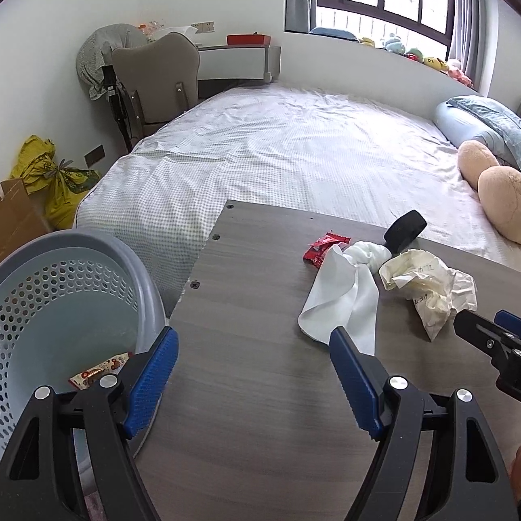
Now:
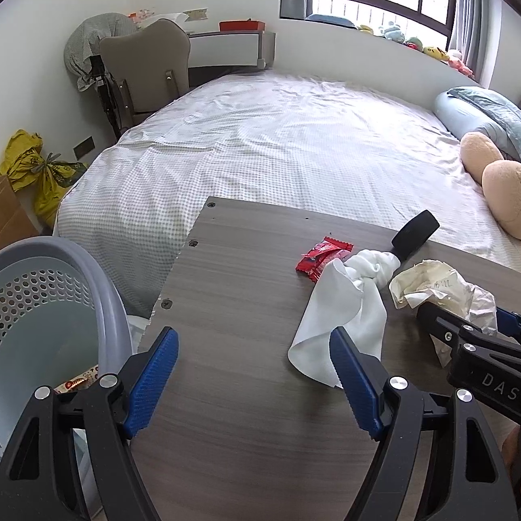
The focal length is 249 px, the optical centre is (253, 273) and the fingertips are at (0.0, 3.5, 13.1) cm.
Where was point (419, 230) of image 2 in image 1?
[408, 227]
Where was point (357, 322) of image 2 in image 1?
[353, 297]
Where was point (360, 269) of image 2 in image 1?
[355, 256]
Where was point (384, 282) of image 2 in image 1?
[376, 267]
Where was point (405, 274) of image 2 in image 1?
[393, 261]
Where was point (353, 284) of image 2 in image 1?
[349, 263]
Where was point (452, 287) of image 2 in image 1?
[434, 271]
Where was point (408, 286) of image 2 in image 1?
[396, 271]
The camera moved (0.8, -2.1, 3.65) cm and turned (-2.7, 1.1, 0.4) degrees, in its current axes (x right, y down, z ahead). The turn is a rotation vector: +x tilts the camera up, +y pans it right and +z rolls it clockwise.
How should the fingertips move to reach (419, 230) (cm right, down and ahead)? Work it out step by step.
Same point in image 1: (408, 227)
Lens distortion: too large to triangulate
Depth by eye ≈ 16.9 cm
Right of the camera ≈ 13.6 cm
Down from the camera ≈ -3.5 cm
Offset = (right, down, depth) - fingertips = (13.6, -3.5, 16.9) - (0.0, 3.5, 13.1) = (13.6, -7.0, 3.8) cm
Between the fingers? no
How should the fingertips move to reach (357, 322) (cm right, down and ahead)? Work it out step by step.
Same point in image 1: (353, 297)
Lens distortion: small
With the camera's turn undone = (353, 297) rotated by (2.7, -1.1, -0.4) degrees = (347, 284)
Shift in y = 284 - 322 = -38 px
Pixels from centre = 284 - 273 = 11 px
Depth = (focal length × move down - pixels from centre × move ahead) / shift = (249 × (-2.1) - 11 × 3.65) / (-38) = (-522.9 - 40.15) / (-38) = -563.05 / (-38) = 14.8 cm
Right of the camera ≈ 6.7 cm
Down from the camera ≈ 3.2 cm
Offset = (right, down, depth) - fingertips = (6.7, 3.2, 14.8) - (0.0, 3.5, 13.1) = (6.7, -0.3, 1.7) cm
Between the fingers? no
